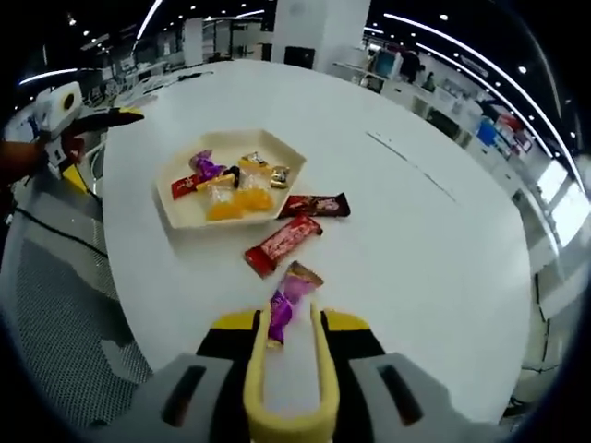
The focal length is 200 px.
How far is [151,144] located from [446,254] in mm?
609

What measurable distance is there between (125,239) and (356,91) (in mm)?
994

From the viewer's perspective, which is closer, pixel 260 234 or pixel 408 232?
pixel 260 234

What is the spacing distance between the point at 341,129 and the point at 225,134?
0.886ft

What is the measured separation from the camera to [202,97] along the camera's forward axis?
1.638 feet

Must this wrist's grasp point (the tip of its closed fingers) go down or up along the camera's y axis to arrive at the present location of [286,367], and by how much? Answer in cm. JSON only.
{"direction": "down", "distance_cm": 7.5}

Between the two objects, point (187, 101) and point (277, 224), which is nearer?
point (277, 224)

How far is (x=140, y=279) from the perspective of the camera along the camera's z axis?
0.169 meters

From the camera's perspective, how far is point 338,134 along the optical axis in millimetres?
395

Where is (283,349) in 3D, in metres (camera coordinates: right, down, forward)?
(-0.007, 0.115, 0.155)

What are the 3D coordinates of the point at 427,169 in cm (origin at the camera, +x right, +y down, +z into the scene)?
(33.1, -13.9, 37.6)

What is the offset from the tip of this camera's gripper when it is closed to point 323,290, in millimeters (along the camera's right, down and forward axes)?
(22, 12, 65)

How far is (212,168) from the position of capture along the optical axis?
246mm

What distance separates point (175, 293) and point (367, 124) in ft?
1.901

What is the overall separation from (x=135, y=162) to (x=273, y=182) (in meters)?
0.300

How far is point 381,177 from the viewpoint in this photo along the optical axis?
319 mm

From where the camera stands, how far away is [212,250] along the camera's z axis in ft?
0.671

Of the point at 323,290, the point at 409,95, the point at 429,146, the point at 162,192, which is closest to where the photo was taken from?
the point at 323,290

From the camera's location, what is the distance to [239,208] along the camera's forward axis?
0.217 metres

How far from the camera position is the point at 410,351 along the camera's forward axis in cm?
15.4

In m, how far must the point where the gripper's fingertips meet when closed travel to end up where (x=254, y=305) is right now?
0.072

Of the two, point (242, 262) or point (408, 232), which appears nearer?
point (242, 262)

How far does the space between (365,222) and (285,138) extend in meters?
0.225

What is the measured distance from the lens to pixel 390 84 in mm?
1550

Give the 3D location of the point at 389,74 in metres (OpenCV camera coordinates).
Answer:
(1.100, -1.712, 1.471)

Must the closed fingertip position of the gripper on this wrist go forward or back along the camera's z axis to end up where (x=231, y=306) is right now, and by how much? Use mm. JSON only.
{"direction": "forward", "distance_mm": 45}

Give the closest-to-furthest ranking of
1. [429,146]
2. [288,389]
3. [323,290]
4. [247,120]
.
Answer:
[288,389], [323,290], [247,120], [429,146]
